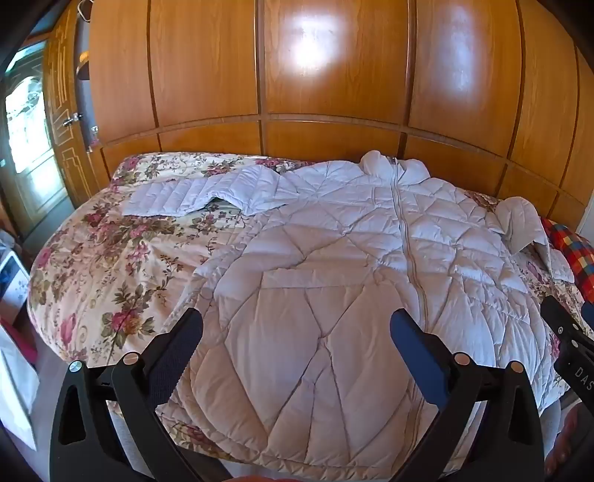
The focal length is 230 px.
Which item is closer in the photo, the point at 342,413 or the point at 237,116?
the point at 342,413

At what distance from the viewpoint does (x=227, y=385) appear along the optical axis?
172mm

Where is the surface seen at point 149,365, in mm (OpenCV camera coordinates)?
(-52, 40, 59)

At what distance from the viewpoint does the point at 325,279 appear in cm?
25.6

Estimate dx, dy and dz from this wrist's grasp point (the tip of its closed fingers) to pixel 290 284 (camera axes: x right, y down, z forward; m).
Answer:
(-0.009, 0.006, 0.120)

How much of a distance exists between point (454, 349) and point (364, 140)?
55.9 centimetres

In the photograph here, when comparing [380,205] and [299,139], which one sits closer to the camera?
[380,205]

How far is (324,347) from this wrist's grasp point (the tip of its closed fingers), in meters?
0.09

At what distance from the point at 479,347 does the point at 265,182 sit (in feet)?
1.48

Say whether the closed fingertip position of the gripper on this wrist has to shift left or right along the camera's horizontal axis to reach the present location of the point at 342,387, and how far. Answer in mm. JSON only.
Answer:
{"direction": "right", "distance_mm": 38}

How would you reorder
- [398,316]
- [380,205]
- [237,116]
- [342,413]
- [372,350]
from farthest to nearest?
[237,116], [380,205], [372,350], [342,413], [398,316]

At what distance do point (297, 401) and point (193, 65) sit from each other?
79.4 cm

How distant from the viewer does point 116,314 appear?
242 millimetres

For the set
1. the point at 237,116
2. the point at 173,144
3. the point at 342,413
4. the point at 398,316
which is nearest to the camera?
the point at 398,316

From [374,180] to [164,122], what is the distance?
69.4 centimetres

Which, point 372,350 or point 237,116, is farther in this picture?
point 237,116

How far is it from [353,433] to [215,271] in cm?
24.0

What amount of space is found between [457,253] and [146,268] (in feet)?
1.67

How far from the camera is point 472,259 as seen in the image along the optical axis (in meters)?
0.29

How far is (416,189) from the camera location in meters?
0.47

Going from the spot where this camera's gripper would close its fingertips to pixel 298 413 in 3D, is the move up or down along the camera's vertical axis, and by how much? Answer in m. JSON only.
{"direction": "down", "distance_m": 0.103}

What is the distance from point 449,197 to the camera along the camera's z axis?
0.44 metres

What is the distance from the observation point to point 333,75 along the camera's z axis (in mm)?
459

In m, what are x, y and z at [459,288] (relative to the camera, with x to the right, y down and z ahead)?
(0.206, 0.052, 0.236)

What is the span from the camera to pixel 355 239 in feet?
1.11

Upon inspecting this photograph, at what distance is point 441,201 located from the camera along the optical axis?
17.02 inches

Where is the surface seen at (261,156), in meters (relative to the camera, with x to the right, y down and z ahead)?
(-0.109, -0.269, 0.628)
